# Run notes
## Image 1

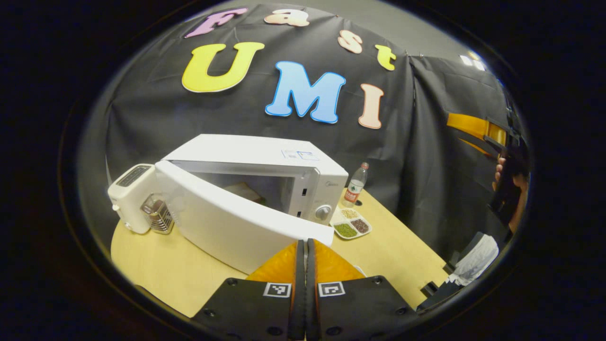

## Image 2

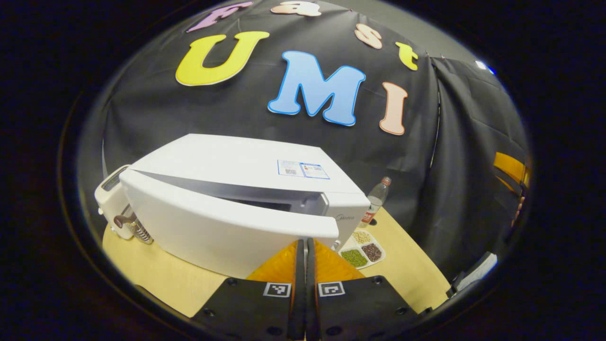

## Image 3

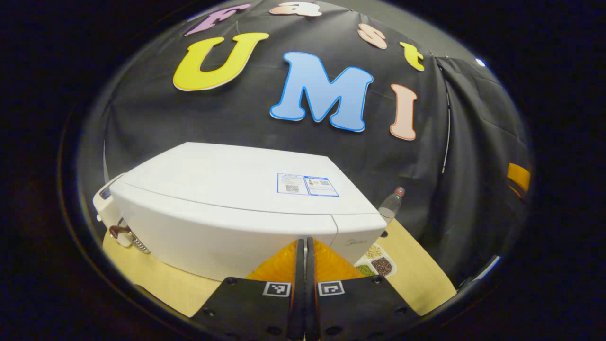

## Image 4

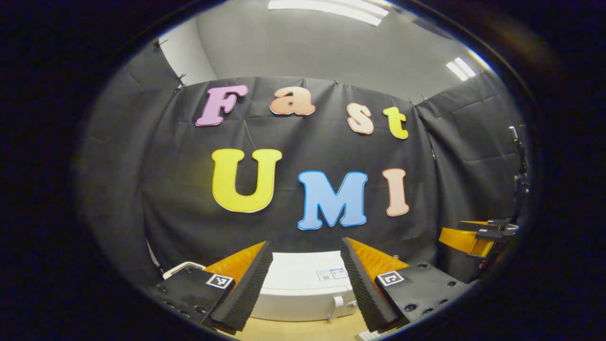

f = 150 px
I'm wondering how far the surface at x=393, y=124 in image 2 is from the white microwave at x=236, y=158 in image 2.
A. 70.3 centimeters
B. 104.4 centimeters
A
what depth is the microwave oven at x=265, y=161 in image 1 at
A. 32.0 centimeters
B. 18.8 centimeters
A
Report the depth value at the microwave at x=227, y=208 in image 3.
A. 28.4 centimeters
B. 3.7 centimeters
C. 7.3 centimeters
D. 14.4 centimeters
D
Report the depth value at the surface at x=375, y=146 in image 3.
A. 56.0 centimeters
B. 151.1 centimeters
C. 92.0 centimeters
A
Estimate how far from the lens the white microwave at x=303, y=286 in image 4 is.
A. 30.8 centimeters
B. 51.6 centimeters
A
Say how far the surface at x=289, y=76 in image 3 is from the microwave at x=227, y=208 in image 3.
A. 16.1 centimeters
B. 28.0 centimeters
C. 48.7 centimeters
C
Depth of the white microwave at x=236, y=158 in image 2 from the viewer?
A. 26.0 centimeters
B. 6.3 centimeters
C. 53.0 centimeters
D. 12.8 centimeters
A
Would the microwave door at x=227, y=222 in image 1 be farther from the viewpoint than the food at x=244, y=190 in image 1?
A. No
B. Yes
A
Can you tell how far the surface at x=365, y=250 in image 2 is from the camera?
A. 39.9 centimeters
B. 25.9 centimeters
A
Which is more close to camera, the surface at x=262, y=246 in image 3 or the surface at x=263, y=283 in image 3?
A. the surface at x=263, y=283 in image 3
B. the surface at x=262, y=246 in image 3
A
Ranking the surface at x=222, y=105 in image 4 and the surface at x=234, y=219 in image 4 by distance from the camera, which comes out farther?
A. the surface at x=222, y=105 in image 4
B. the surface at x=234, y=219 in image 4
A
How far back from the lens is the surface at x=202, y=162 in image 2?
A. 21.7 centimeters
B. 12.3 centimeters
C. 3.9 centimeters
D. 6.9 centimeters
A
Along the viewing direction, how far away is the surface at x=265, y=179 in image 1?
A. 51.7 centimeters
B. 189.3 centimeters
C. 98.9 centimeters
A
